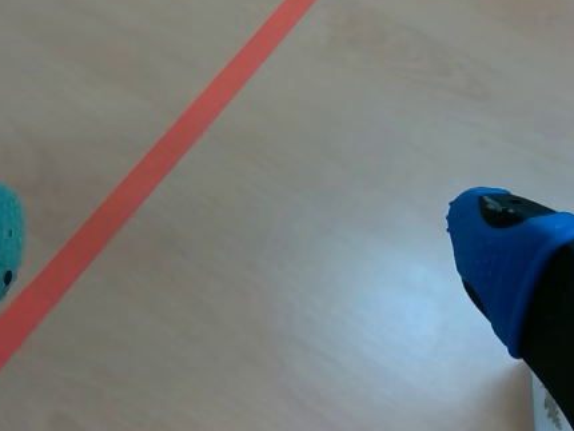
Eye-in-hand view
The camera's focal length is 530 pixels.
What's the as-the-crow-flies distance from the tape at x=186, y=143 to pixel x=510, y=87? No need to be exact. Spell it out.
=> twenty-five centimetres
What distance separates the tape at x=186, y=143 from the camera? No need to be exact. Spell it out.
=> thirty-four centimetres
How far is pixel x=510, y=87 from where the picture was taken? No need to be exact. Spell it out.
=> thirty-nine centimetres
Measure the straight-line distance from pixel x=110, y=118 to pixel x=395, y=70. No need to be exact. Spell it out.
=> twenty-one centimetres
Check if pixel x=215, y=132 is closer to camera than pixel x=335, y=412.
=> no
